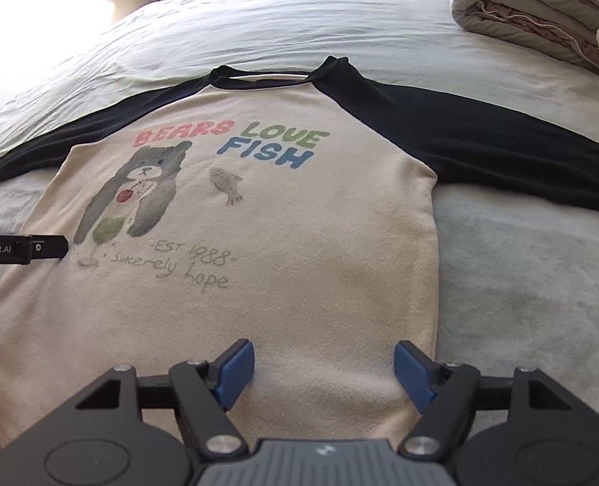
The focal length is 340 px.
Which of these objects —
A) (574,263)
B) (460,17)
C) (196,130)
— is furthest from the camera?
(460,17)

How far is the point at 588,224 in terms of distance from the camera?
190 millimetres

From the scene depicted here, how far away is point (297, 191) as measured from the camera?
234mm

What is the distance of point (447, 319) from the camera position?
16.0 centimetres

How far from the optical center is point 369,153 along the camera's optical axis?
253 millimetres

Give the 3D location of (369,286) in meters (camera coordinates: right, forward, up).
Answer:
(0.037, 0.177, -0.023)

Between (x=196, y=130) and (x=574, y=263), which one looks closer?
(x=574, y=263)

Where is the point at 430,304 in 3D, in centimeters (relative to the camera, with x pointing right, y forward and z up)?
(6.6, 16.2, -3.1)

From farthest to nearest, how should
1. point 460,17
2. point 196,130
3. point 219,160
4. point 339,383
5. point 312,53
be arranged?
point 460,17 → point 312,53 → point 196,130 → point 219,160 → point 339,383

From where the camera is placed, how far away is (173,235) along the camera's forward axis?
222mm

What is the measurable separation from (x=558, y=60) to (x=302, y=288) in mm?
662

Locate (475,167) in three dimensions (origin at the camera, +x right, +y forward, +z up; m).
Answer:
(0.131, 0.227, 0.059)

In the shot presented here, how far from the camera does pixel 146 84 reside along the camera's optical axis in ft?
1.465

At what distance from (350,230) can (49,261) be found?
24.4cm

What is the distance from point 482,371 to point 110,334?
8.16 inches

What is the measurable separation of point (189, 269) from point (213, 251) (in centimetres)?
1.9

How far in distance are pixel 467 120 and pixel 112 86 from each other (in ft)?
1.856

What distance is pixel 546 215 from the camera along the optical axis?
200 millimetres

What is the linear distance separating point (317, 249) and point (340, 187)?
0.056 meters

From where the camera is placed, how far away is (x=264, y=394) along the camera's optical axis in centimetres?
14.9

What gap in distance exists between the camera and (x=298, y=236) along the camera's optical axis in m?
0.207

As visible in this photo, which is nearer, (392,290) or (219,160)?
(392,290)

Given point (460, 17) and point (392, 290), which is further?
point (460, 17)
